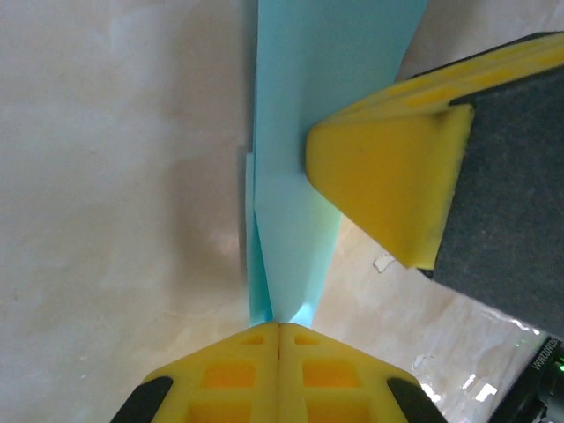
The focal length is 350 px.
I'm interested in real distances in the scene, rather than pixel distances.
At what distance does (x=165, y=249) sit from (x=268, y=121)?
1.50 inches

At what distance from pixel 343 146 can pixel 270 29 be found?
0.102ft

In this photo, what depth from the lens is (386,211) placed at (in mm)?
72

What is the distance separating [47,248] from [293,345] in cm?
5.4

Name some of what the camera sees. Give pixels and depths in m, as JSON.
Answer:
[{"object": "plane", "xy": [286, 131], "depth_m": 0.087}]

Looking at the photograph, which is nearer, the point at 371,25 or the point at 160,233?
the point at 160,233

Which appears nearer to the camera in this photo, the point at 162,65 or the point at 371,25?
the point at 162,65

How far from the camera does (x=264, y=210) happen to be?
0.291 ft

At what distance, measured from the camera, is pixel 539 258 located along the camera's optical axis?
61mm

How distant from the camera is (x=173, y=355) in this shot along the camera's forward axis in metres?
0.08

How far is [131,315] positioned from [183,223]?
2.3 cm

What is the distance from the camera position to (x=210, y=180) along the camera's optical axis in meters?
0.08

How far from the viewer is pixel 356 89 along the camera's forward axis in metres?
0.10

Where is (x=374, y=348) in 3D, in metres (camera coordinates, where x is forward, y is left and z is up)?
(0.140, -0.040, -0.054)

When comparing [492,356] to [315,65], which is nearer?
[315,65]

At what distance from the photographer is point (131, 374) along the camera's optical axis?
0.08 m

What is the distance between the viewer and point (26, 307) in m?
0.06

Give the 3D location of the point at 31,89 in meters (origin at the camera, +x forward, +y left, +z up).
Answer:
(0.056, 0.040, 0.020)
